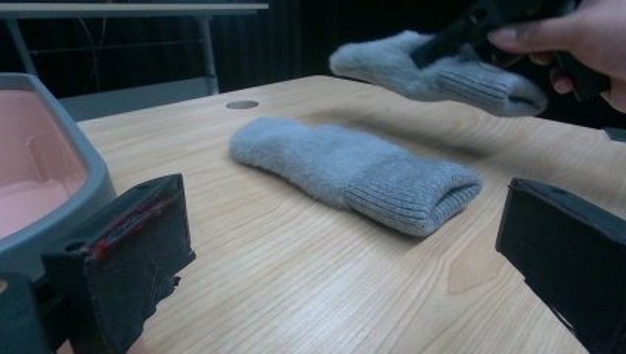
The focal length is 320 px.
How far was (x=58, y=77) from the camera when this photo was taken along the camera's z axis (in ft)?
3.295

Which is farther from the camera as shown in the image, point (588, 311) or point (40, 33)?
point (40, 33)

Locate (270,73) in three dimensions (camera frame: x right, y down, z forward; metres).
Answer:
(-0.179, -0.443, 1.358)

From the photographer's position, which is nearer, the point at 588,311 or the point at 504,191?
the point at 588,311

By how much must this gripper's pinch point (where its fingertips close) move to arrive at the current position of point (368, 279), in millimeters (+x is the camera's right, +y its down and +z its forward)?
(21, 49, 64)

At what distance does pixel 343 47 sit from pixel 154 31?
100.8cm

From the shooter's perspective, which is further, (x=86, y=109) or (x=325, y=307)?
(x=86, y=109)

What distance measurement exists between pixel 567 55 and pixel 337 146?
0.624 feet

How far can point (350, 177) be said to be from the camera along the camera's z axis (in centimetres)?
23.2

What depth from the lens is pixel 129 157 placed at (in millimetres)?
326

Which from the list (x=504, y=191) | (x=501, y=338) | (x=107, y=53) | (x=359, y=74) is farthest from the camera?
(x=107, y=53)

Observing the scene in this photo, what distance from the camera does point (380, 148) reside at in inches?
10.36

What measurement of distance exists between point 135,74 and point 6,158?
1.002m

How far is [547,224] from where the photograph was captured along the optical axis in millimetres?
75

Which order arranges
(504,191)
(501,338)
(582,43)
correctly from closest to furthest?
(501,338)
(582,43)
(504,191)

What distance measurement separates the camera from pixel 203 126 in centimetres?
40.8

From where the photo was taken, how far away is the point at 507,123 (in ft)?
1.362

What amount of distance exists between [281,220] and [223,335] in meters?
0.093

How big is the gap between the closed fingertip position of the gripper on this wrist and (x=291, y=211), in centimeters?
12.8

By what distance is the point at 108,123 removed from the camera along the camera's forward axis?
1.392ft

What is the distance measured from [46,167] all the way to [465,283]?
0.328m

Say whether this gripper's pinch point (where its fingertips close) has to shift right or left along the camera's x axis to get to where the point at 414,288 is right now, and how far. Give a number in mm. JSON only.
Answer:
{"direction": "right", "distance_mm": 45}

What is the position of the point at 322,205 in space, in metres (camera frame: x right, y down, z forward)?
(0.007, 0.022, 0.244)

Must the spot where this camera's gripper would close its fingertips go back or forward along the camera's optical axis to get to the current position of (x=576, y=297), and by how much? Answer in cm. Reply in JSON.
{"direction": "back", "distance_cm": 4.5}

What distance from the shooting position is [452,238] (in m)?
0.209

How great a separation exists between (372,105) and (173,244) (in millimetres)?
446

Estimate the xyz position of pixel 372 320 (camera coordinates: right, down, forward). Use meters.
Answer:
(0.029, 0.069, 0.154)
